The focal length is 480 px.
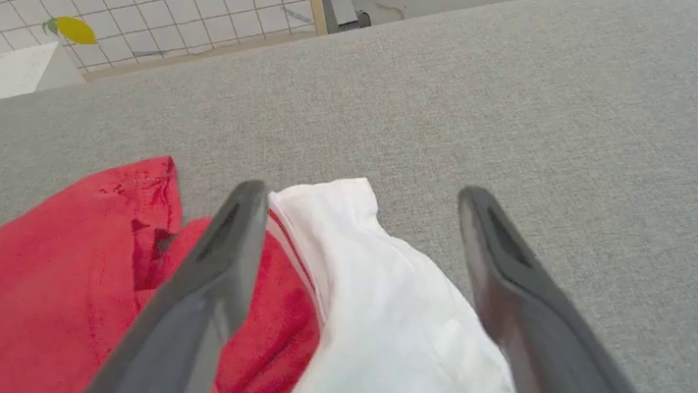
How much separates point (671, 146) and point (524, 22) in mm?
146

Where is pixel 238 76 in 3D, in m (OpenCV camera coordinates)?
(-0.082, -0.089, 0.352)

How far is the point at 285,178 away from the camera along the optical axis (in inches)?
10.62

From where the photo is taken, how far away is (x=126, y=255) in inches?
7.85

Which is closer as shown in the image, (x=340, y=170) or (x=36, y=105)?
(x=340, y=170)

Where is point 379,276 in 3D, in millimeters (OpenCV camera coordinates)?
(12, 31, 191)

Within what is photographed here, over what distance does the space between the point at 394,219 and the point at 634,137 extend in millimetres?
147

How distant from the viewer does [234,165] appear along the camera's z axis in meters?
0.283

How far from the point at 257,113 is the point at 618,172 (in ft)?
0.703

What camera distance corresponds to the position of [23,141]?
1.069 ft

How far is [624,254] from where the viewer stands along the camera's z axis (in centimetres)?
22.5

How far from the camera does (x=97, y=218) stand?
0.780 ft

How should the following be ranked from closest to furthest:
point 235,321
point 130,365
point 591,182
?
point 130,365
point 235,321
point 591,182

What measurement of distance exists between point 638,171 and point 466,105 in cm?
9.9

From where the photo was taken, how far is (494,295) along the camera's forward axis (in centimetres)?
8.4

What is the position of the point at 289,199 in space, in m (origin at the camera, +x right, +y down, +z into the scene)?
(-0.025, 0.001, 0.205)

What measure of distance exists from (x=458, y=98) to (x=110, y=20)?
749mm

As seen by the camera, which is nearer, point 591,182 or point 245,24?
point 591,182

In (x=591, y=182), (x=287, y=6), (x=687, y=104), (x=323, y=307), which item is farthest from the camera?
(x=287, y=6)

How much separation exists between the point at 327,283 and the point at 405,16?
0.879 m

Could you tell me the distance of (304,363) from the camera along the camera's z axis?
188 millimetres

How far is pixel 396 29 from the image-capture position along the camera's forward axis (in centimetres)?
37.5
